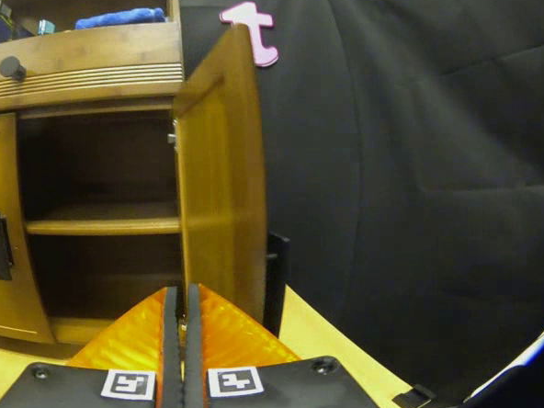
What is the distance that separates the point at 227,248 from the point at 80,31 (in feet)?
1.538

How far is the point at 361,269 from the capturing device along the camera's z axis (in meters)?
1.058

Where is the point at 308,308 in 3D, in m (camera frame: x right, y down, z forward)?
(0.121, 0.330, 0.788)

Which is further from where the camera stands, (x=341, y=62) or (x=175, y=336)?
(x=341, y=62)

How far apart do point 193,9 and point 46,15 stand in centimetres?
49.9

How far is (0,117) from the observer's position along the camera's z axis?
1.004ft

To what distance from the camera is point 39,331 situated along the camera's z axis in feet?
1.270

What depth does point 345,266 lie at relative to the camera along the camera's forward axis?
3.473 feet

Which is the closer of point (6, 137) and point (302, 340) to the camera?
point (6, 137)

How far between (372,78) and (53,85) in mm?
1005

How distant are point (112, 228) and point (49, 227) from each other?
0.113 meters

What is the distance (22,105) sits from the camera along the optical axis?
31.4 cm

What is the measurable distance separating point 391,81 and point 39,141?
1.091 metres

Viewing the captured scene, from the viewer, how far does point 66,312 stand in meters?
0.495

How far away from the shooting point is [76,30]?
1.094 ft

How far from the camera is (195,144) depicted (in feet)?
1.085

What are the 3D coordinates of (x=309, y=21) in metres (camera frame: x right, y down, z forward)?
(0.201, -0.747, 0.914)

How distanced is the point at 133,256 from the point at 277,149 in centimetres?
56.3

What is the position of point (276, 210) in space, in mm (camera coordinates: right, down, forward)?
(14, 25, 947)

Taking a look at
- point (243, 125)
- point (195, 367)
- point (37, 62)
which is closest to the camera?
point (195, 367)

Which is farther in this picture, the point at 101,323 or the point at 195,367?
the point at 101,323

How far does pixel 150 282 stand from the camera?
2.374 ft

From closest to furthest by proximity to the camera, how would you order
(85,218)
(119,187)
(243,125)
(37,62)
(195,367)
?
(195,367) < (243,125) < (37,62) < (85,218) < (119,187)
